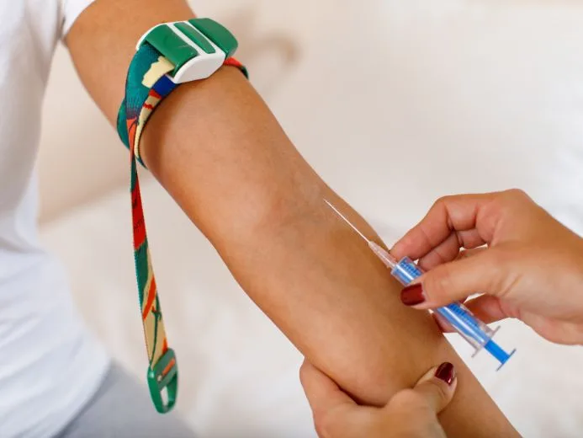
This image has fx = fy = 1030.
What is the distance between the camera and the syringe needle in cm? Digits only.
56.2
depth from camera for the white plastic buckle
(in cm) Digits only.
52.5
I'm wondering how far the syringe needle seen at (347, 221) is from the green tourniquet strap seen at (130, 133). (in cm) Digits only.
12.6
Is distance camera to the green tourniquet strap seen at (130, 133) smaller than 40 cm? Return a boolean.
False
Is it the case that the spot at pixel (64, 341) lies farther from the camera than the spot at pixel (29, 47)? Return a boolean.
True
